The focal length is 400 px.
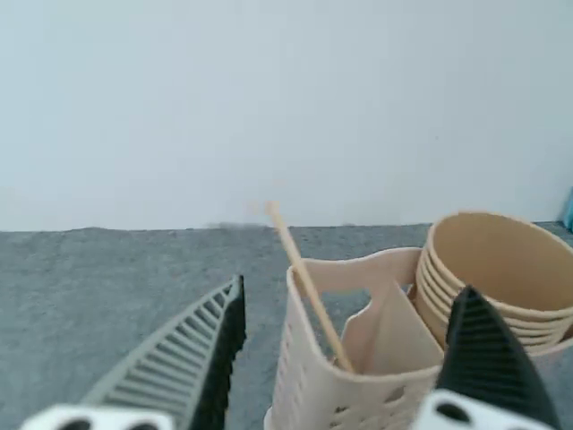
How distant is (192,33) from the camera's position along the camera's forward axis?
36.1 centimetres

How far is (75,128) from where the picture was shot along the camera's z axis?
1.304ft

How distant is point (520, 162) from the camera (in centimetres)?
52.3

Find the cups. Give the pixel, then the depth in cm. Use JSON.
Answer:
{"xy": [501, 263], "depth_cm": 23.8}

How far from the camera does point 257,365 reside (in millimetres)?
331

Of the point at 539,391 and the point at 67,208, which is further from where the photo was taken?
the point at 67,208

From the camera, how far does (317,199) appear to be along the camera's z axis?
0.50 meters

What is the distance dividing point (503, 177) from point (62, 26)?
0.53 m

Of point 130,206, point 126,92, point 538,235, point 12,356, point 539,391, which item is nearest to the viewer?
point 539,391

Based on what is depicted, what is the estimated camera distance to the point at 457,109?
456 millimetres

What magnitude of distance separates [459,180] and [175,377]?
512mm

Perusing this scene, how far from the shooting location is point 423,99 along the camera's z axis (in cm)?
44.1

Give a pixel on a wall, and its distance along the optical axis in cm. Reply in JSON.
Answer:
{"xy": [286, 99], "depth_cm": 41.6}

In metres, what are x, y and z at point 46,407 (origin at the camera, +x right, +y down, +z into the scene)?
(-0.174, 0.138, 0.293)

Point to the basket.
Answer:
[309, 394]

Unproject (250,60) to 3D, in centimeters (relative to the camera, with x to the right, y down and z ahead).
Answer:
(-3.3, -14.8, 38.5)

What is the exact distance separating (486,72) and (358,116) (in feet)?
0.46

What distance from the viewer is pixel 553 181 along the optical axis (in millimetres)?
555

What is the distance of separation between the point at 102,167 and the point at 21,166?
7.6 centimetres

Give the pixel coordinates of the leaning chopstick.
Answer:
(304,282)

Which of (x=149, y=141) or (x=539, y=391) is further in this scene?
(x=149, y=141)
